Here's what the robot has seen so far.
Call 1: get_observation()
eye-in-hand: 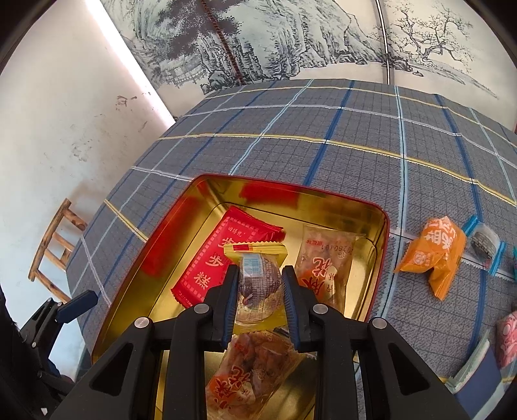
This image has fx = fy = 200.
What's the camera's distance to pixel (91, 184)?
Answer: 69 cm
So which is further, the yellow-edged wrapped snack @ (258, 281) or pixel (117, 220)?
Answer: Pixel (117, 220)
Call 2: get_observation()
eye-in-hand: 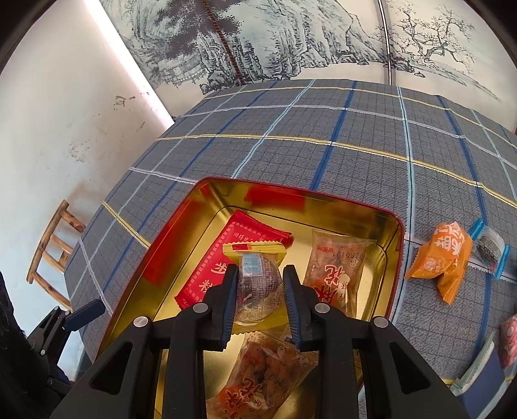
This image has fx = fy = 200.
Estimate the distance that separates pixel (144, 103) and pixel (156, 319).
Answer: 107 cm
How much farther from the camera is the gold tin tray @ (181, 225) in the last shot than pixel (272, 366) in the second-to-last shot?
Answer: 7 cm
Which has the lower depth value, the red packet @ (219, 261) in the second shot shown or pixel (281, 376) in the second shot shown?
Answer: Pixel (281, 376) in the second shot shown
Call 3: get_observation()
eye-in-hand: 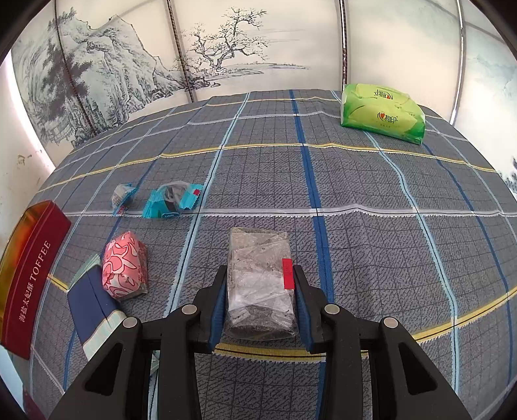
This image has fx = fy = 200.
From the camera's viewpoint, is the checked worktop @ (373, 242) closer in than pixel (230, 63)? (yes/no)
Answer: Yes
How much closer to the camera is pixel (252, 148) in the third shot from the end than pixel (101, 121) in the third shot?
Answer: 32 cm
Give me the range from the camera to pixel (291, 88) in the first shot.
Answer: 39 cm
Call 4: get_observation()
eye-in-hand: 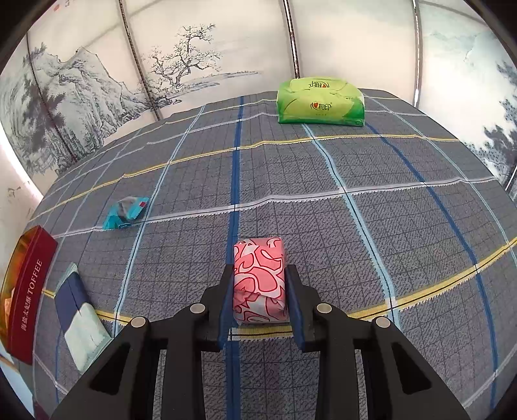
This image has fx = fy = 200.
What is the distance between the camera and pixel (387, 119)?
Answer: 27 cm
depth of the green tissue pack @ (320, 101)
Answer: 24 cm
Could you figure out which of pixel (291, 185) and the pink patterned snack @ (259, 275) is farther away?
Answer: Pixel (291, 185)
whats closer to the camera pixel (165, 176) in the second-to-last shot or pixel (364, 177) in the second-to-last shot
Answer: Pixel (364, 177) in the second-to-last shot
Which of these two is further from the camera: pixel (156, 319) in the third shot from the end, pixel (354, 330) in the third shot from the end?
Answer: Pixel (156, 319) in the third shot from the end
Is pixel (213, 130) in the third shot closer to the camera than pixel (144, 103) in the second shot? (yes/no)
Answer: Yes
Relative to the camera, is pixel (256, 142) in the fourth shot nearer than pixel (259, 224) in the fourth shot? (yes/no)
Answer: No
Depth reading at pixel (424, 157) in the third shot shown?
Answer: 20 cm
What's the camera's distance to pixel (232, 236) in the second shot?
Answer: 18 cm
